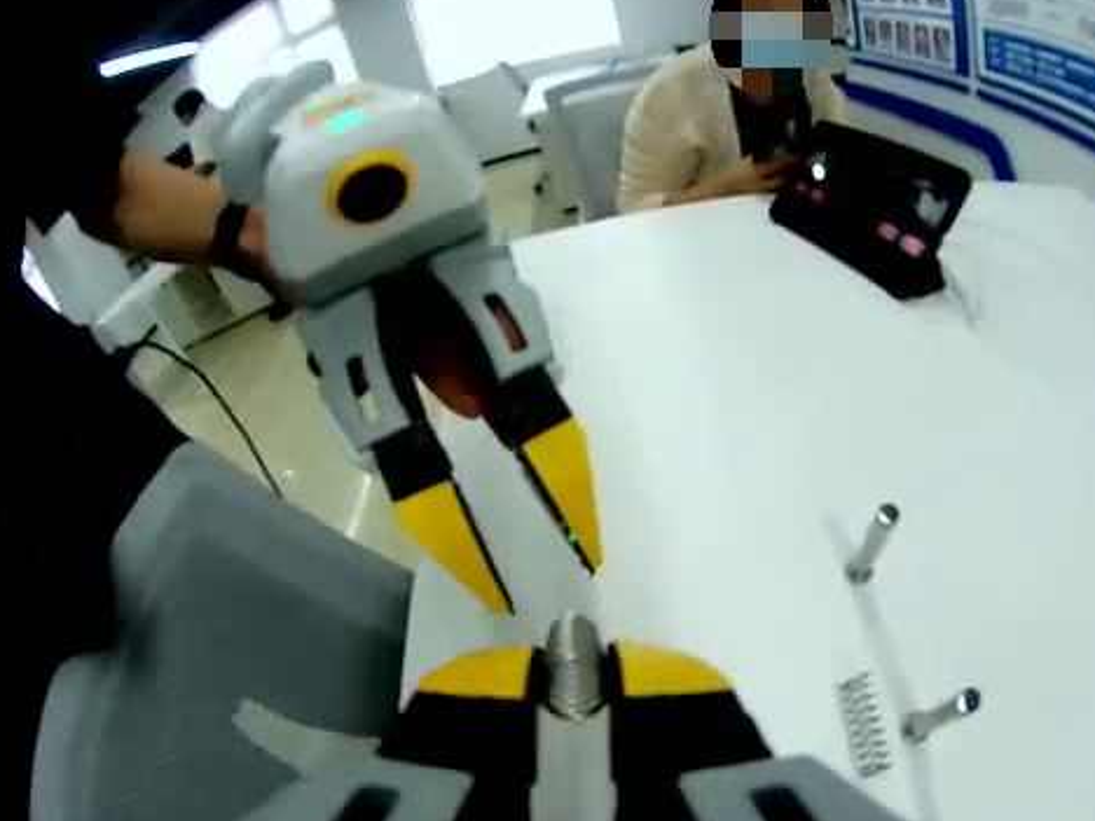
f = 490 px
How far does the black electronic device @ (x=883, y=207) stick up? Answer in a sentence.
In this pose, the height of the black electronic device @ (x=883, y=207) is 0.106 m.
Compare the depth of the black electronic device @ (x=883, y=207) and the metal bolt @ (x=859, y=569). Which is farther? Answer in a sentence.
Between the metal bolt @ (x=859, y=569) and the black electronic device @ (x=883, y=207), the one that lies farther from the camera is the black electronic device.
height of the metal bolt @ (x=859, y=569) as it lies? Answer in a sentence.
The metal bolt @ (x=859, y=569) stands 0.059 m high.
